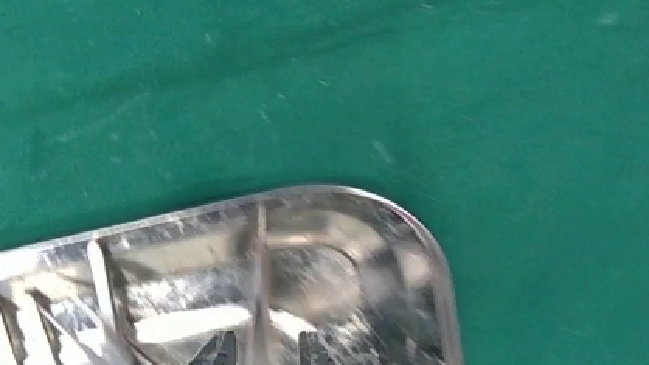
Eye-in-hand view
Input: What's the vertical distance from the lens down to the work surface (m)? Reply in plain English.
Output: The camera is 0.147 m above the work surface.
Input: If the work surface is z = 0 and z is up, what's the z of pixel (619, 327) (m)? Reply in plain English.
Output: Pixel (619, 327) is 0.000 m above the work surface.
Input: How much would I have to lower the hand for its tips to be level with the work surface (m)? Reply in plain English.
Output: The tool tip's height over the work surface is 0.022 m.
